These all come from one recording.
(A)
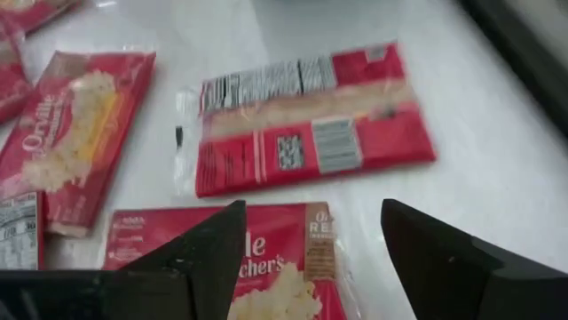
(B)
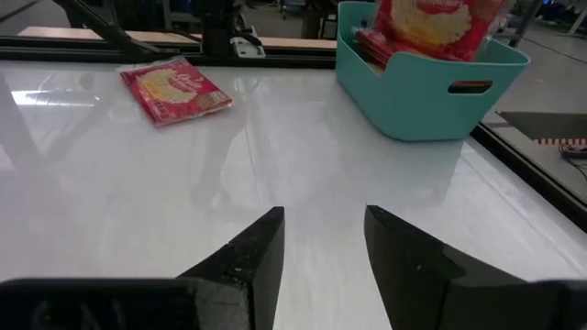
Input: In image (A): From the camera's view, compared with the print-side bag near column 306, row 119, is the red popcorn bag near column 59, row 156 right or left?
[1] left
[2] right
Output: [1] left
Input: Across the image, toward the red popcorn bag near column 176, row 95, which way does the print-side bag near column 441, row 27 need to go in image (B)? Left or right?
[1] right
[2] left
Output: [2] left
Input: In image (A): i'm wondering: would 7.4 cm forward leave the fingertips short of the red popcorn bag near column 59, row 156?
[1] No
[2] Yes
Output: [2] Yes
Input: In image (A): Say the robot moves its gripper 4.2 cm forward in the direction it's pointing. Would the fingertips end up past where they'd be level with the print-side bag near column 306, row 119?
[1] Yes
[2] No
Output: [2] No
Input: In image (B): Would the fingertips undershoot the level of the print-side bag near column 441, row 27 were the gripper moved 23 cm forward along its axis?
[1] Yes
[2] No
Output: [1] Yes
